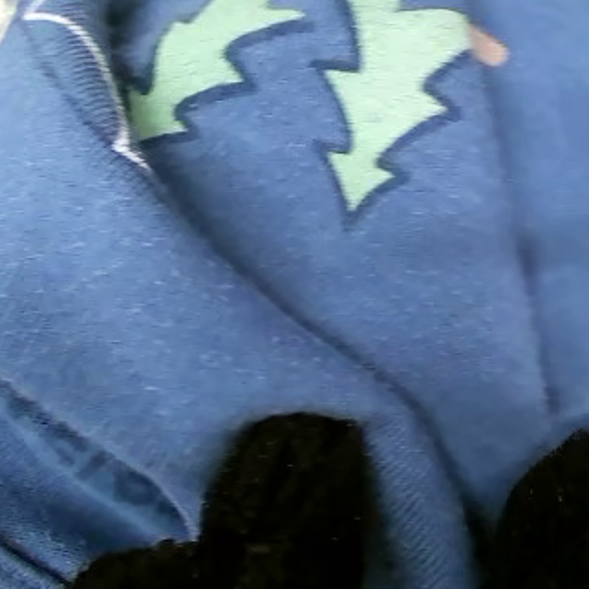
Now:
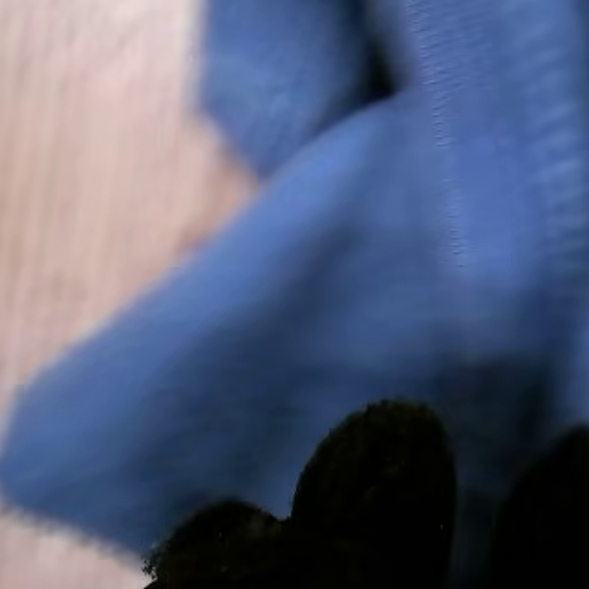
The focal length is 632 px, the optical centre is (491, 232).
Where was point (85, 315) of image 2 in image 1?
out of view
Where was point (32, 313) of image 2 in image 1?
out of view
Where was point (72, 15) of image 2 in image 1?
out of view
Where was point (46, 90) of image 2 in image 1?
out of view
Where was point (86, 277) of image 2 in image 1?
out of view
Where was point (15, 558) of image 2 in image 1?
out of view
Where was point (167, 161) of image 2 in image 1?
out of view
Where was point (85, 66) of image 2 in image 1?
out of view
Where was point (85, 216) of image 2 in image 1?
out of view
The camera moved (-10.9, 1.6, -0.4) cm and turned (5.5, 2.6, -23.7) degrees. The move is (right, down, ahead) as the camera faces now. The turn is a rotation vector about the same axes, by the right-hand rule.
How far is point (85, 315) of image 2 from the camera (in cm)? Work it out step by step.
In image 1: out of view, so can't triangulate
Depth ≈ 11.9 cm
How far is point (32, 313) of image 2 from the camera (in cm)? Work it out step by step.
In image 1: out of view, so can't triangulate
Depth ≈ 11.8 cm
